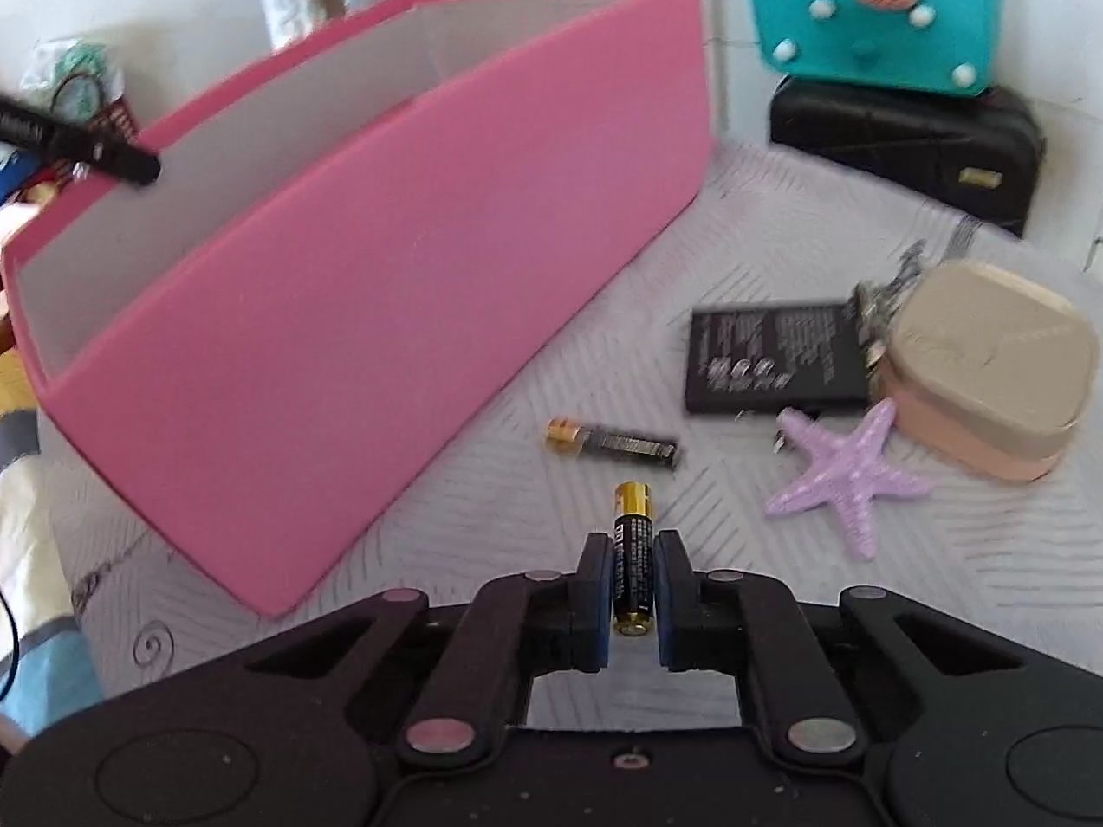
Q1. Which one is farther, camera-wise: the teal felt bag or the lilac starfish? Reply in plain English.
A1. The teal felt bag, I'd say.

Q2. Planning a pinch grasp on the black battery pack located at x=755, y=357: how wide is it, in m? Reply in plain English.
A2. That'd be about 0.061 meters.

Q3. What's the distance to the pink box located at x=370, y=224 from the camera position, in m? Reply in plain English.
A3. Roughly 0.158 meters.

Q4. What's the depth of the black battery pack located at x=755, y=357 in this frame, in m? Reply in plain English.
A4. Estimated at 0.221 meters.

